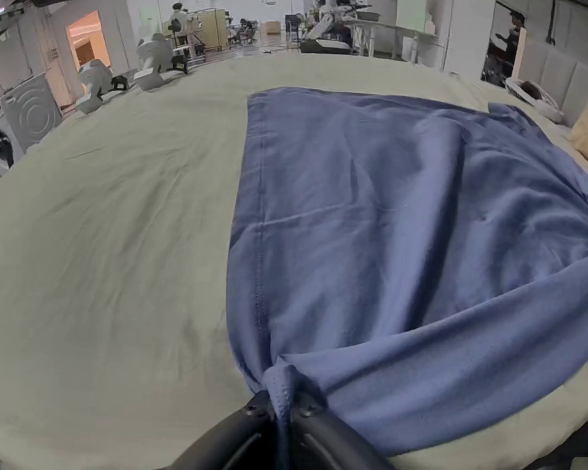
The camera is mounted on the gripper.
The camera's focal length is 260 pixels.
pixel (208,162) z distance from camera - 0.222 m.
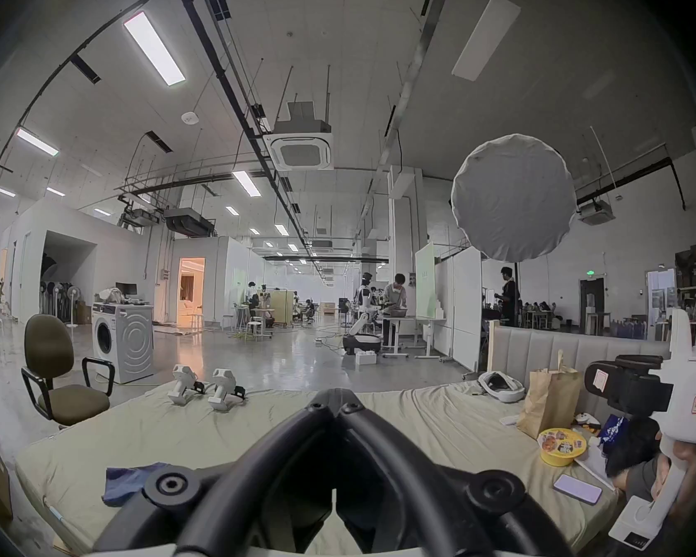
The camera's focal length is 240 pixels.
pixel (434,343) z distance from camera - 4.488 m.
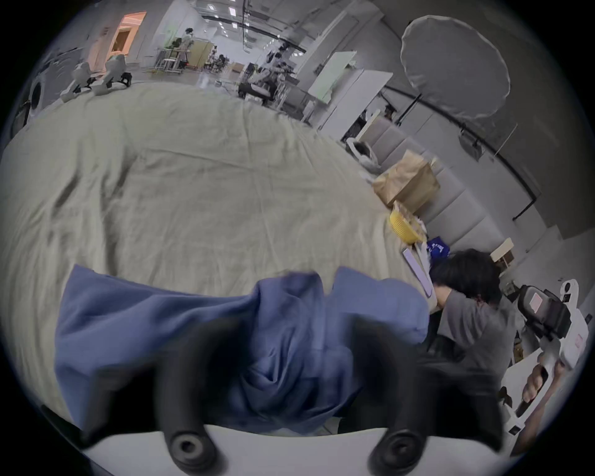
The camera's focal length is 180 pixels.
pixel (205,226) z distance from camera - 0.185 m.
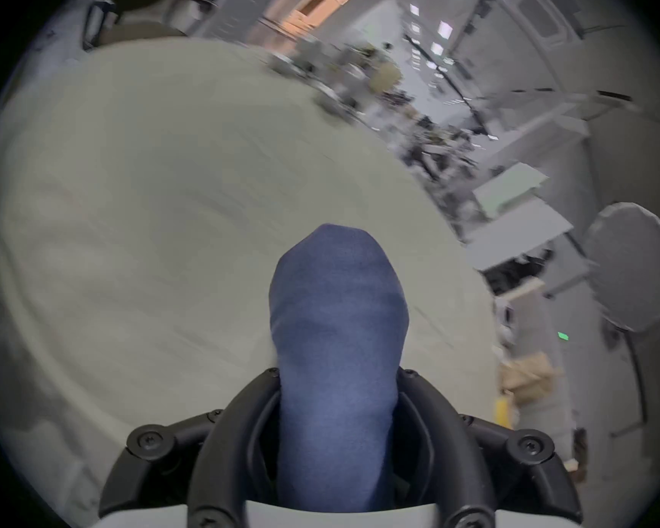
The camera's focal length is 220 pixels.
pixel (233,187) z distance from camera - 0.261 m.
